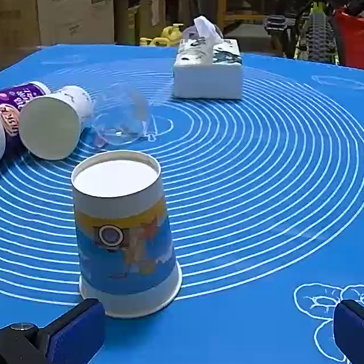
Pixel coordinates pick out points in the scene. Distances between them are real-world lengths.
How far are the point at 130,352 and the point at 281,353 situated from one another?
3.41 inches

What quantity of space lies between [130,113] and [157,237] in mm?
244

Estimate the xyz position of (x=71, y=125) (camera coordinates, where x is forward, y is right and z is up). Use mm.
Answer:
(400, -107, 55)

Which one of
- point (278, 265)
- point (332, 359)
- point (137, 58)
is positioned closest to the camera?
point (332, 359)

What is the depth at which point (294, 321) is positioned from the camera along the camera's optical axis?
0.241 meters

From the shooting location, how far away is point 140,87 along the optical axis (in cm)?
58.8

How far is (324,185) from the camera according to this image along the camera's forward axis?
36.9cm

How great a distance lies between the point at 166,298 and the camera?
0.836 feet

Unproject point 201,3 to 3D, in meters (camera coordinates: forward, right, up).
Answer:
(2.219, 0.091, 1.004)

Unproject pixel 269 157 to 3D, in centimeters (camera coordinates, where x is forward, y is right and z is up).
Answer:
(41.2, 8.5, 2.4)

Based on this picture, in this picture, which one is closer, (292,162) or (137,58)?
(292,162)

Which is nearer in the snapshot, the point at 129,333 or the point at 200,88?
the point at 129,333

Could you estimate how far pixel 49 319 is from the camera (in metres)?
0.247

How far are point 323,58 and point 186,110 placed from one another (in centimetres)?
48.3

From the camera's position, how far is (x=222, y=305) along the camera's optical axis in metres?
0.255

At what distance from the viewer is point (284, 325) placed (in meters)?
0.238

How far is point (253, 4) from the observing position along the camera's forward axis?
2.790 m

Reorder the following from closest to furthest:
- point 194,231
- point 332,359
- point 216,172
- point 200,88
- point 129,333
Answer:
point 332,359
point 129,333
point 194,231
point 216,172
point 200,88

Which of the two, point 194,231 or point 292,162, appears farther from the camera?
point 292,162

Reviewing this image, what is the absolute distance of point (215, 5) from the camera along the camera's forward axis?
2.097 metres

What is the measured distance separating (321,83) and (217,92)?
18.4 centimetres

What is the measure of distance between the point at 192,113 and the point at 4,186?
0.784 ft

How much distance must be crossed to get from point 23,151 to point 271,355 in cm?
33.6
